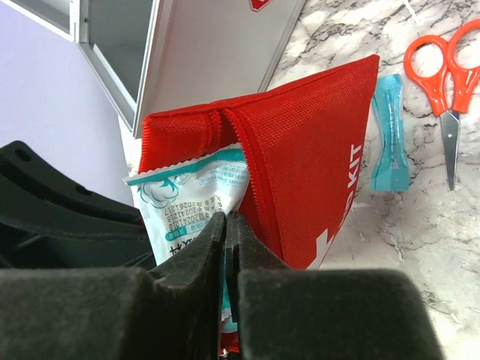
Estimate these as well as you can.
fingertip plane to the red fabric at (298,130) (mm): 11
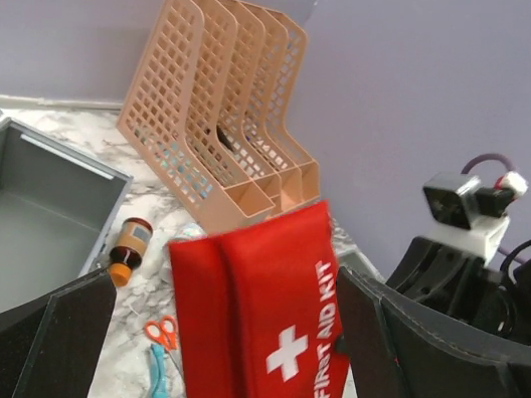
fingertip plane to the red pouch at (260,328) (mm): 25
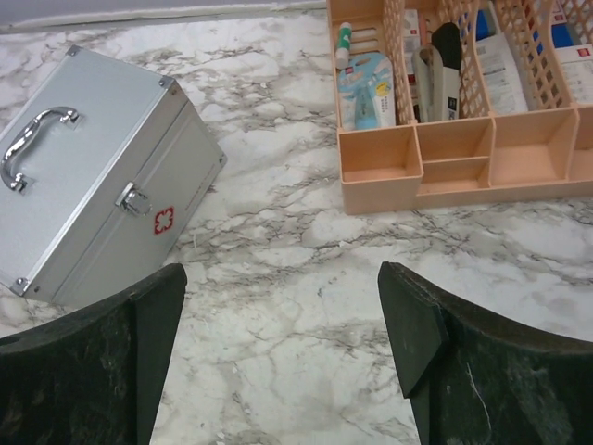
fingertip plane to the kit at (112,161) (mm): 189
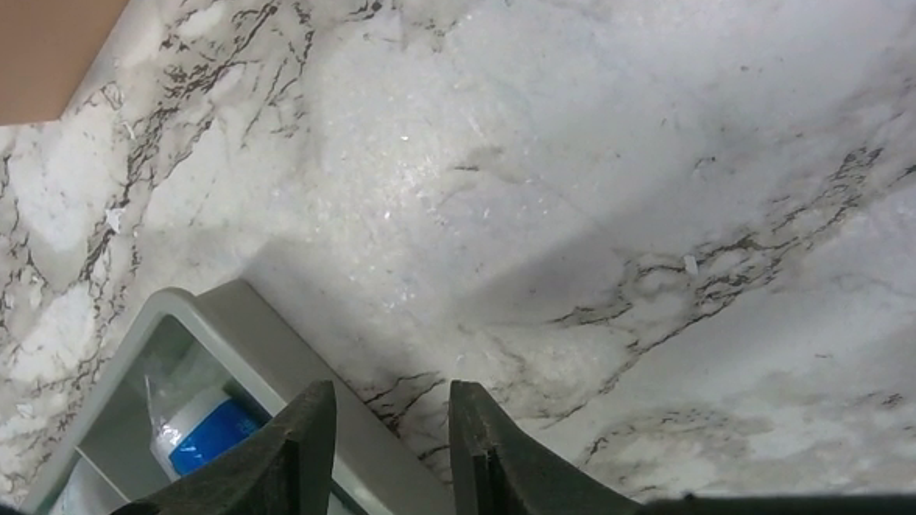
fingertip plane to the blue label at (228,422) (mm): 22
